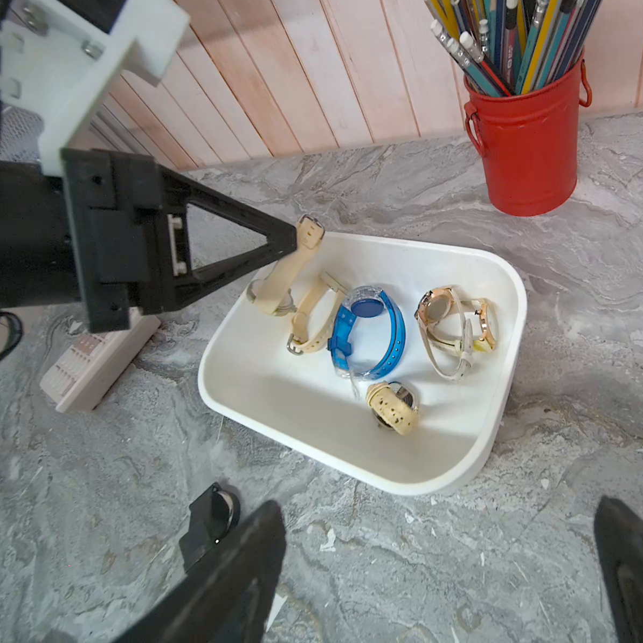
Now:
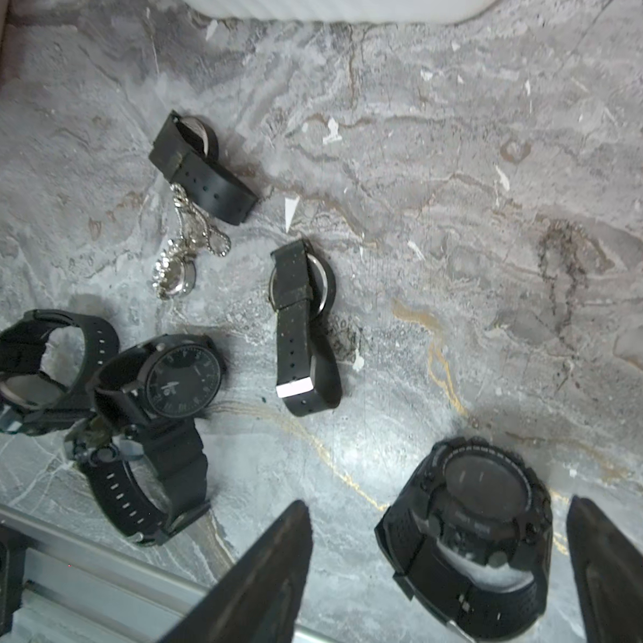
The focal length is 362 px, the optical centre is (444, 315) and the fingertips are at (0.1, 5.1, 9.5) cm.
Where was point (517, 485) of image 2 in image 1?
out of view
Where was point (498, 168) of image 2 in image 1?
[453, 631]
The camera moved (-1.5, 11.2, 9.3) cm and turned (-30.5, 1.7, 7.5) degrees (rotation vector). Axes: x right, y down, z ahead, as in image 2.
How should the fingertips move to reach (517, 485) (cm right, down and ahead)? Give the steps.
In image 1: out of view, so can't triangulate
Depth by eye ≈ 15.5 cm
Right of the camera ≈ 3.2 cm
Down from the camera ≈ 6.8 cm
Offset = (right, down, depth) - fingertips = (3.2, 6.8, 15.5) - (0.1, 5.1, 9.5) = (3.1, 1.7, 6.0) cm
Between the fingers? no
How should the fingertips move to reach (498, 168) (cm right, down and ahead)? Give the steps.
In image 1: (453, 631)
Lens distortion: small, but non-square pixels can throw off triangulation
Depth by eye ≈ 18.7 cm
Right of the camera ≈ 2.8 cm
Down from the camera ≈ -7.1 cm
Offset = (right, down, depth) - fingertips = (2.8, -7.1, 18.7) - (0.1, 5.1, 9.5) = (2.7, -12.2, 9.2) cm
Between the fingers? no
